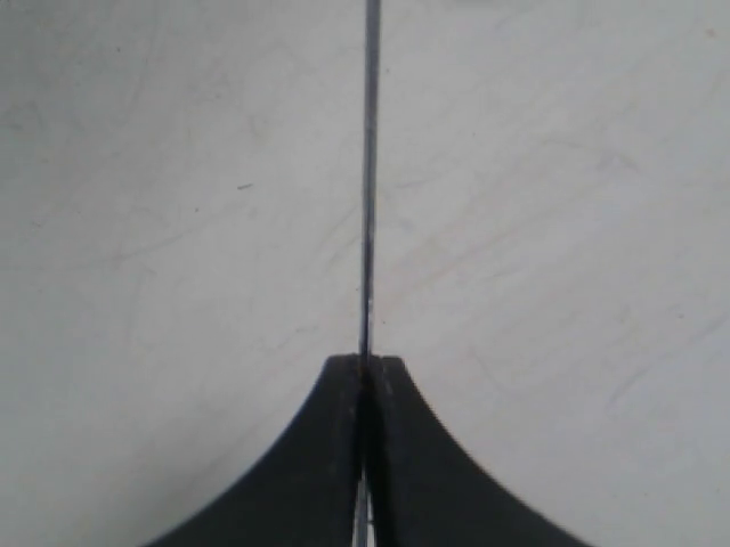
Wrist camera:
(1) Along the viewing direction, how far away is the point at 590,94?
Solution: around 5.6 inches
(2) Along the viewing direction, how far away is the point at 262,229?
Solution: around 6.5 inches
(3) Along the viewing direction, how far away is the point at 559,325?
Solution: around 6.0 inches
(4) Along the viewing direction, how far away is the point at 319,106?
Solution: around 6.2 inches
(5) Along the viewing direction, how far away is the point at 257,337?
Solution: around 6.7 inches
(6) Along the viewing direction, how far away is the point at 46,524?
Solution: around 7.7 inches
